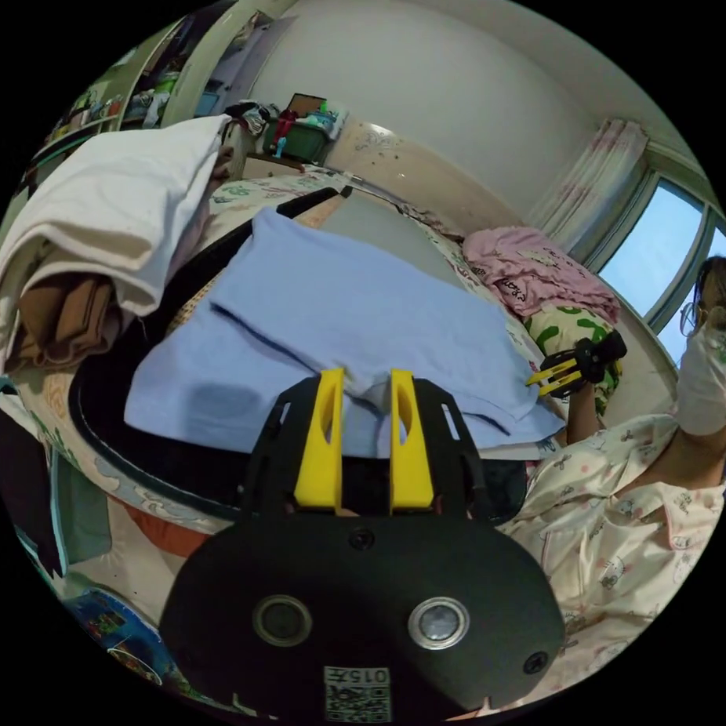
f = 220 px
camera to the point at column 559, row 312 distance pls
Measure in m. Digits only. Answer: 0.76
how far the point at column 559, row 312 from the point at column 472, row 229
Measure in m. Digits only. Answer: 1.70
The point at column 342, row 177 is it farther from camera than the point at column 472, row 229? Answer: No.
